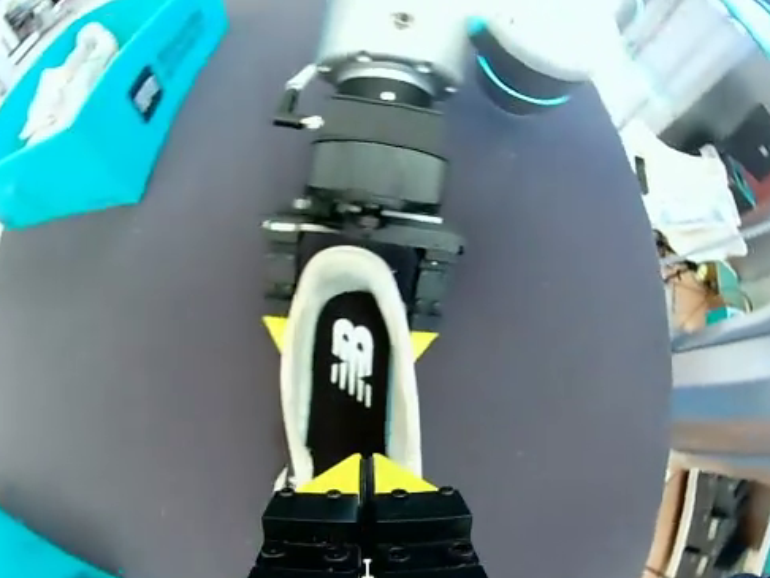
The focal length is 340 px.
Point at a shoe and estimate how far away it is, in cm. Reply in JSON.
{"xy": [349, 387], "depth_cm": 23.2}
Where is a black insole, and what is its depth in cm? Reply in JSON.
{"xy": [352, 342], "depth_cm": 23.8}
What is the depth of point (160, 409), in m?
0.25
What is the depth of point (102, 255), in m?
0.27
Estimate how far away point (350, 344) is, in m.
0.24
